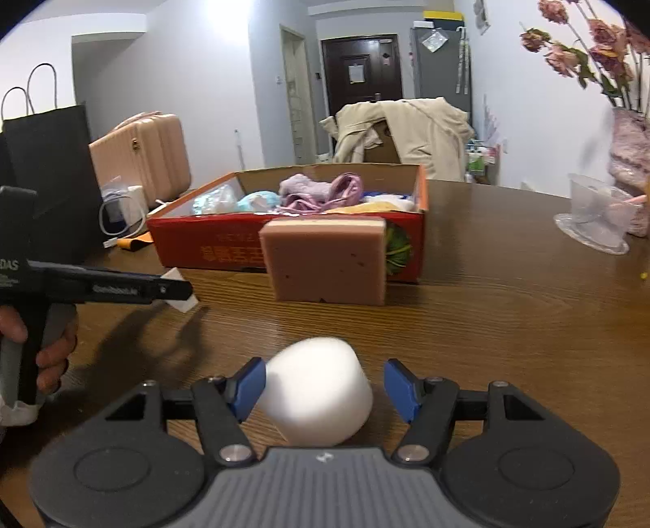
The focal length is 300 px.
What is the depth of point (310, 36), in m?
3.19
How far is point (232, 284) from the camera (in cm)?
30.9
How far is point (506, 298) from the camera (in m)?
0.24
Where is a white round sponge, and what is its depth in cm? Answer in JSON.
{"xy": [320, 396], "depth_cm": 12.3}
